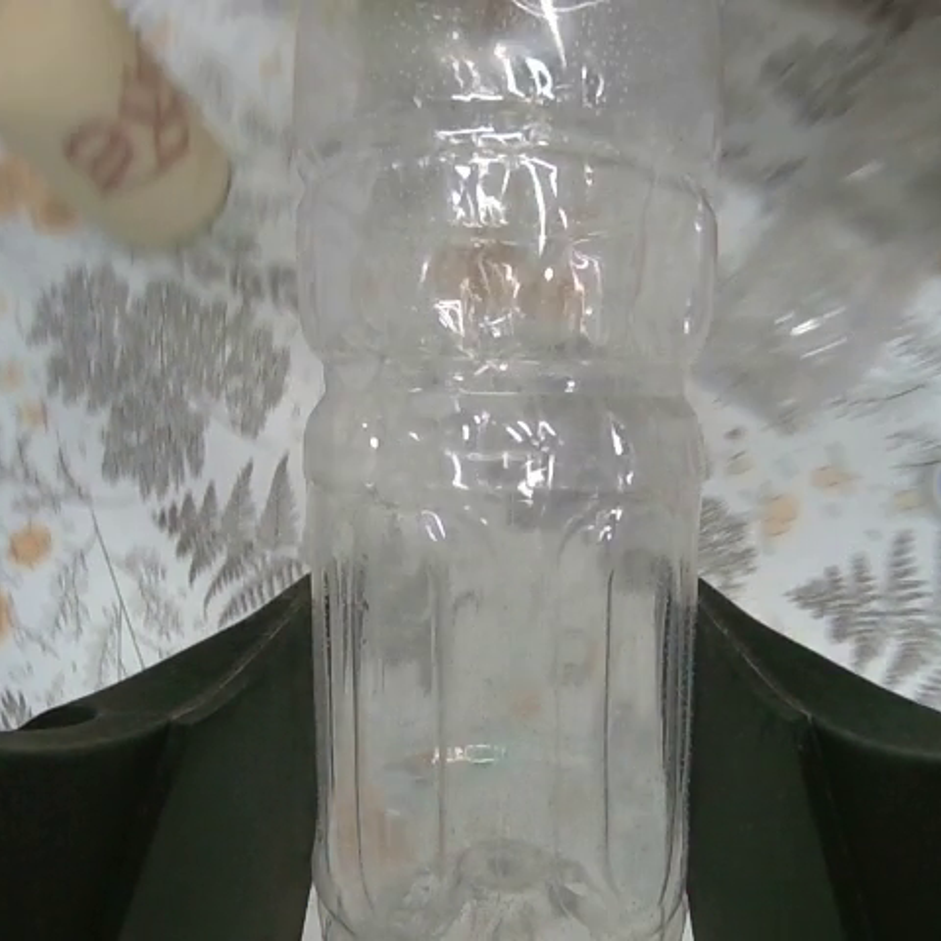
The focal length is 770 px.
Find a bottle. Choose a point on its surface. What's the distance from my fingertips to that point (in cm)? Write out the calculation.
Where the fingertips would meet: at (503, 578), depth ≈ 14.9 cm
Bottle: at (59, 77), depth ≈ 29.8 cm
Ahead = object depth - fingertip depth = 29.8 - 14.9 = 14.9 cm
Right of the fingertips ≈ -17.5 cm
Down from the fingertips ≈ -17.6 cm
Straight-line distance = sqrt(ahead^2 + right^2 + down^2) = sqrt(14.9^2 + (-17.5)^2 + (-17.6)^2) = 28.9 cm
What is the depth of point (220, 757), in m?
0.077
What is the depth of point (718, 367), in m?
0.338
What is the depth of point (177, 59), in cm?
43.4
